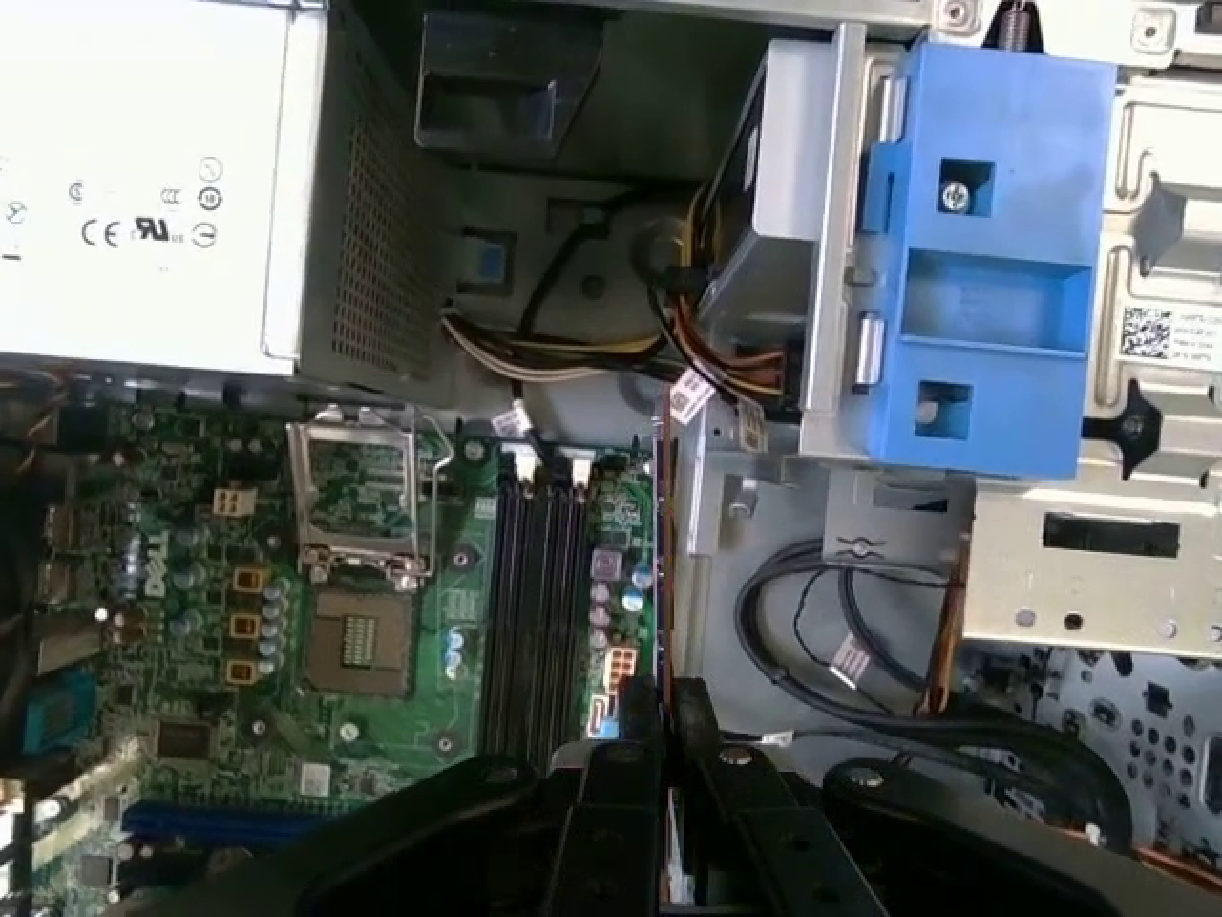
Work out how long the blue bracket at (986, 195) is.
0.081 m
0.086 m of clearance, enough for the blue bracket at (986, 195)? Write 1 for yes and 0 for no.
1
